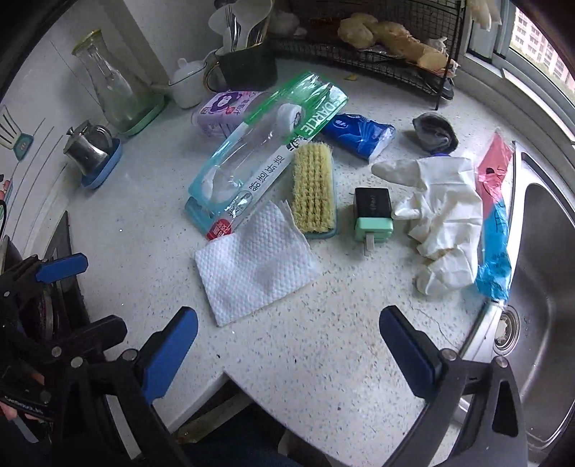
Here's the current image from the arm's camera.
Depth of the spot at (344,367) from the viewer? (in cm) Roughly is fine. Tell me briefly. The spot at (344,367) is at a depth of 13 centimetres.
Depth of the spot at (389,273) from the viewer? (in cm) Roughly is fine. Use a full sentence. The spot at (389,273) lies at roughly 16 centimetres from the camera.
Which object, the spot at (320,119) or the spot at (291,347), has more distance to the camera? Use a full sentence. Of the spot at (320,119) and the spot at (291,347), the more distant from the viewpoint is the spot at (320,119).
